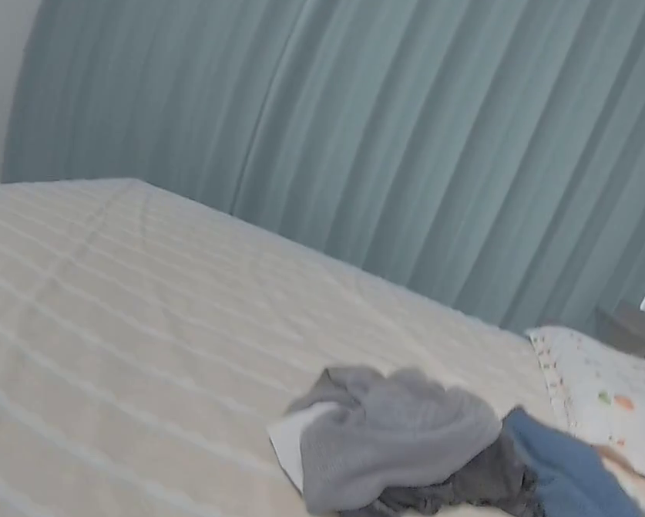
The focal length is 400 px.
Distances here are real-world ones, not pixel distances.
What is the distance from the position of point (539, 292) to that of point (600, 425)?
0.983 m

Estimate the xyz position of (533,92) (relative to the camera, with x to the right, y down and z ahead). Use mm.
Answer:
(716, -648, 1334)

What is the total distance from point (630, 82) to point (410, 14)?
858 millimetres

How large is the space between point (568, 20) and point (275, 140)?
119.3 cm

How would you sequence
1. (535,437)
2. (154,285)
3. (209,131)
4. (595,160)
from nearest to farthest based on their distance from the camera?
(535,437) < (154,285) < (595,160) < (209,131)

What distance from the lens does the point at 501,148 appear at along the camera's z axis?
1399 mm

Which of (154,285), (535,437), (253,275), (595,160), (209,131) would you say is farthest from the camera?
(209,131)

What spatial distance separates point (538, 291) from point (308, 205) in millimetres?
979

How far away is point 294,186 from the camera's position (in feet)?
5.478

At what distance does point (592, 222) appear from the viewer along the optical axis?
1341 mm

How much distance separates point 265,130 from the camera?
1678mm

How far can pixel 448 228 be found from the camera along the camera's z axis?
4.906 ft

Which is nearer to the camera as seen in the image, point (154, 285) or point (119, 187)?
point (154, 285)

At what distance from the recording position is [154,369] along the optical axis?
0.491 meters

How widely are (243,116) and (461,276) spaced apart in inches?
42.76

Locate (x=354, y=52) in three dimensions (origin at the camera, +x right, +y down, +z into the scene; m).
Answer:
(0.085, -0.786, 1.531)

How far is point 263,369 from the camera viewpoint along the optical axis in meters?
0.559

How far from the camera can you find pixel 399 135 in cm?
151.4

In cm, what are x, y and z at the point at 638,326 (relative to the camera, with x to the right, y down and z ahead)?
(112.2, 19.1, 113.3)

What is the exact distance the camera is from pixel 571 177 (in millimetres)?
1329

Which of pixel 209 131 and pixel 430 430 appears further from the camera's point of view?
pixel 209 131

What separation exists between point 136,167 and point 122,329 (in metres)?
1.549
